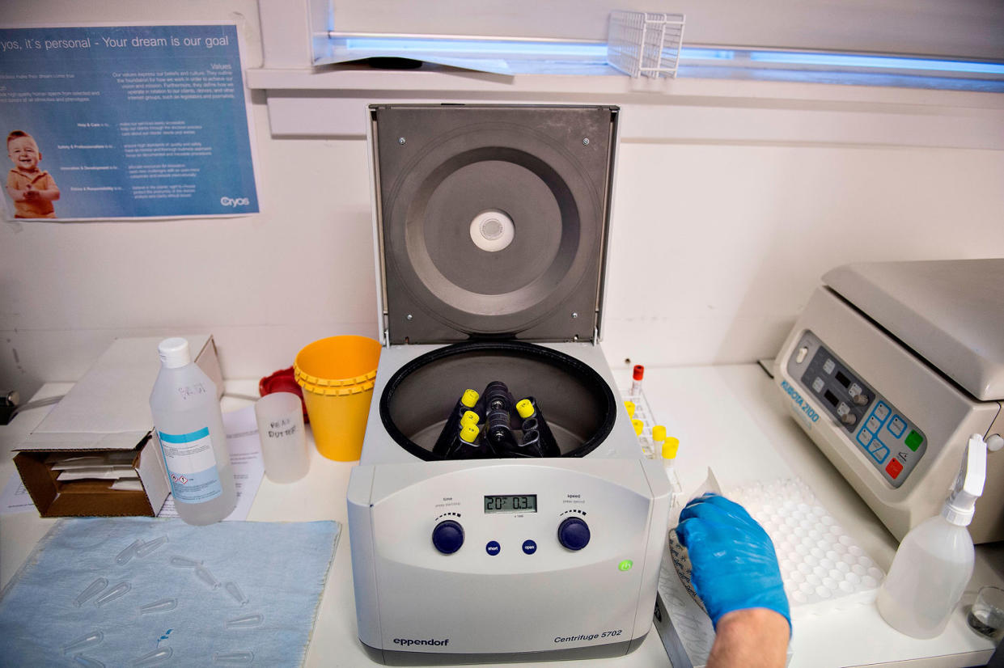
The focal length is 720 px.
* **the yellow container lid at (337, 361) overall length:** 13.0 cm
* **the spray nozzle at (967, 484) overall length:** 9.2 cm
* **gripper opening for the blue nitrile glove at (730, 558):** 9.5 cm
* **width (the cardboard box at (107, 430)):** 17.4 cm
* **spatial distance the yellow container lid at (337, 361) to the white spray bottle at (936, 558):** 80.3 cm
